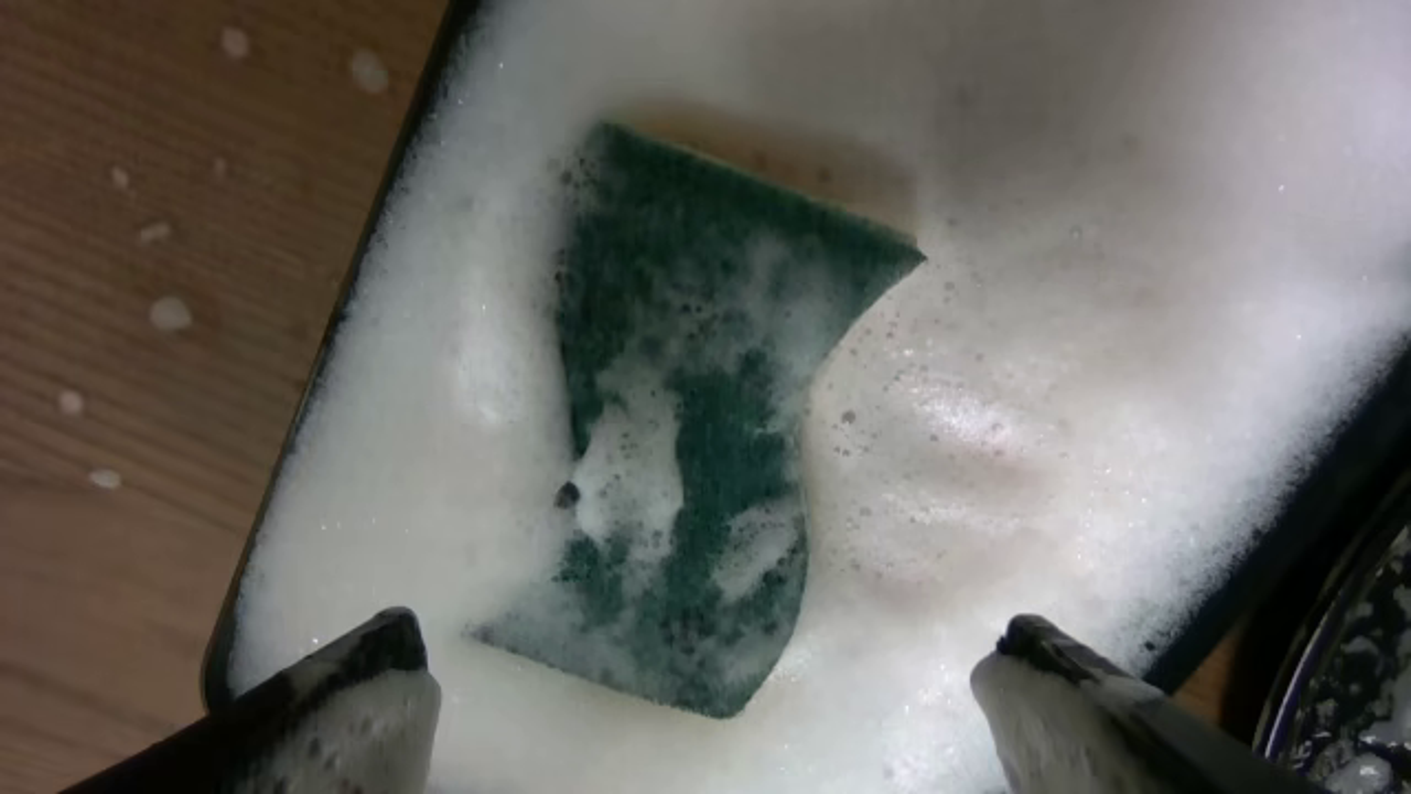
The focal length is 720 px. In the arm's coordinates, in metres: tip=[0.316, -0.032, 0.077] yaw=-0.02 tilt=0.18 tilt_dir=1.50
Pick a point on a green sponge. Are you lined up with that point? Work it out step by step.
Green sponge: at (695, 420)
Spot straight below the gripper: (704, 474)
Gap right in the picture ~ -0.002 m
Gap up in the picture ~ 0.012 m
Picture right, in the arm's axes = (cos(yaw), sin(yaw)) = (cos(-0.02), sin(-0.02)) = (1.000, -0.020)
Picture up, in the arm's axes = (-sin(yaw), cos(yaw)) = (0.020, 1.000)
Move = gap right * picture right + gap up * picture up = -0.002 * (1.000, -0.020) + 0.012 * (0.020, 1.000) = (-0.002, 0.012) m
Goal = tip + move = (0.316, -0.032) + (-0.002, 0.012) = (0.314, -0.020) m
Distance to move = sqrt((-0.002)**2 + 0.012**2) = 0.012 m
Lined up (within 0.02 m)? 0.012 < 0.02, so yes
